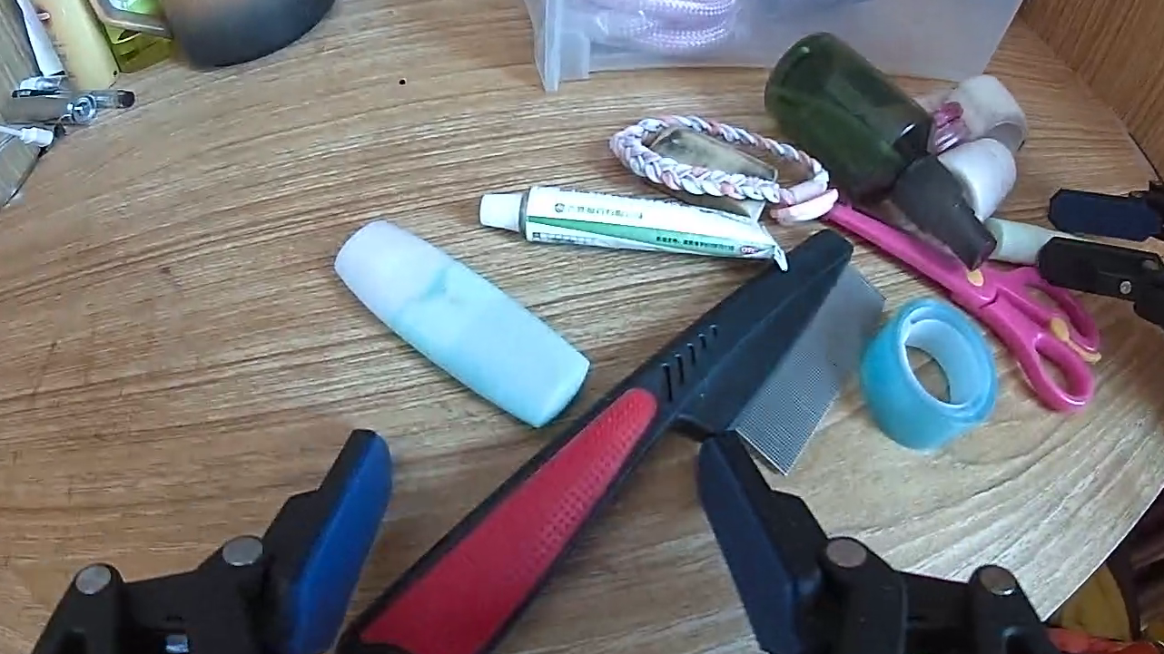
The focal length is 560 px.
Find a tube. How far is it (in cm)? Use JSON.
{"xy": [544, 214], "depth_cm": 14.9}
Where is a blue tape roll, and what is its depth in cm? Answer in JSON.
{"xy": [907, 411], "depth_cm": 12.0}
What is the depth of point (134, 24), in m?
0.193
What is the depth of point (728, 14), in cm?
18.7
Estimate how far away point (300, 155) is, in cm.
18.1
